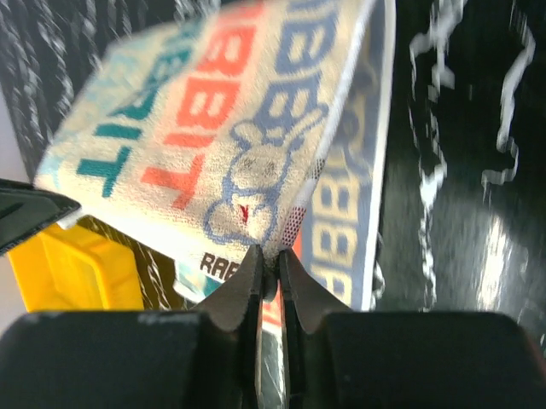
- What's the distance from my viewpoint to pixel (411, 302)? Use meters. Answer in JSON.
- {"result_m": 0.256}
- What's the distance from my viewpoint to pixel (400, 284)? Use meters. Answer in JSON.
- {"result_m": 0.257}
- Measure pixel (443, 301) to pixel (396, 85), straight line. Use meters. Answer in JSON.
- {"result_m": 0.156}
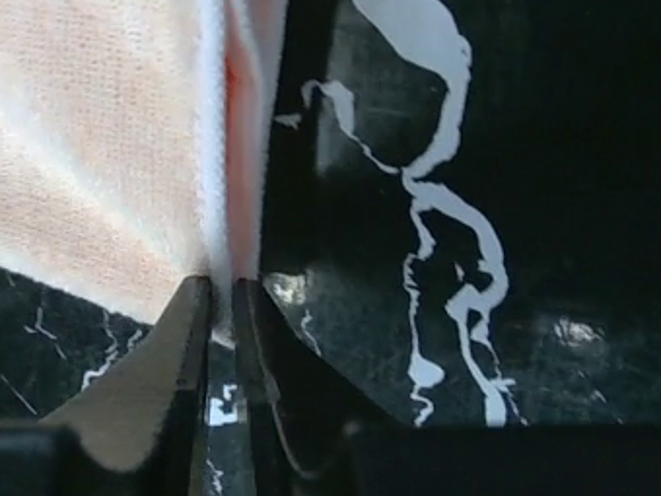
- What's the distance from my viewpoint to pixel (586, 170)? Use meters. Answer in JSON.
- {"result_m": 0.137}
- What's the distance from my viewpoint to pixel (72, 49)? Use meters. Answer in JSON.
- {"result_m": 0.149}
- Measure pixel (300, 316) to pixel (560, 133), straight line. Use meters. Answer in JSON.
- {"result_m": 0.066}
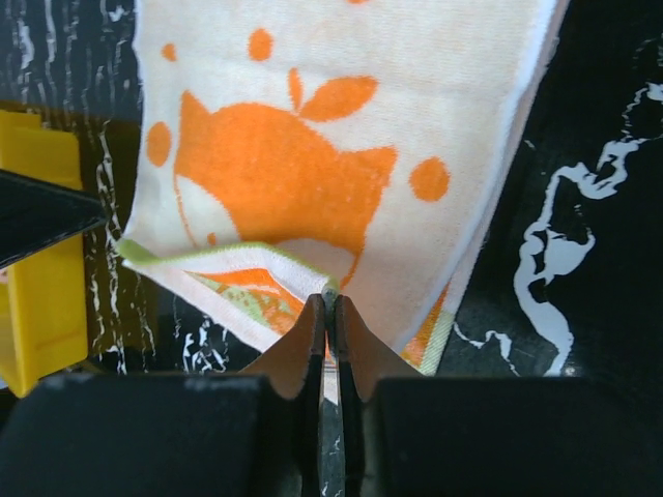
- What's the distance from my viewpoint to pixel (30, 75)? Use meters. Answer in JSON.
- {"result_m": 0.381}
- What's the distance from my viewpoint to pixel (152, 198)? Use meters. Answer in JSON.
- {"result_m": 0.283}
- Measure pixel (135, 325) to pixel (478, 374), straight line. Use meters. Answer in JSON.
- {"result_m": 0.288}
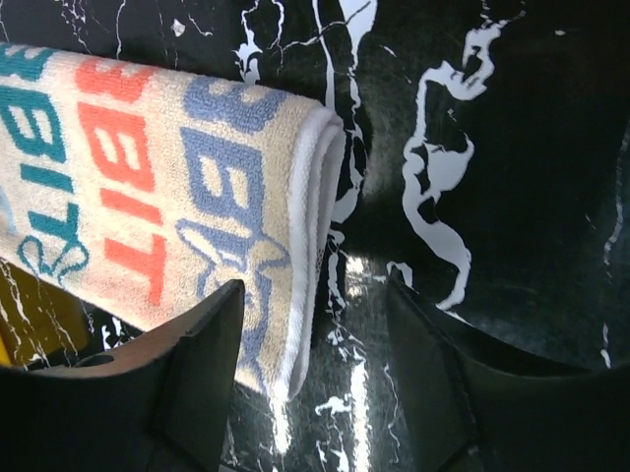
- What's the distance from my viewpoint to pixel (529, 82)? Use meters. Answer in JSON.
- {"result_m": 0.114}
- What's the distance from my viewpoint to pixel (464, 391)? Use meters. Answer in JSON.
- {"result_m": 0.071}
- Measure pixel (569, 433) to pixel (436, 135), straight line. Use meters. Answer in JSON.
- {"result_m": 0.103}
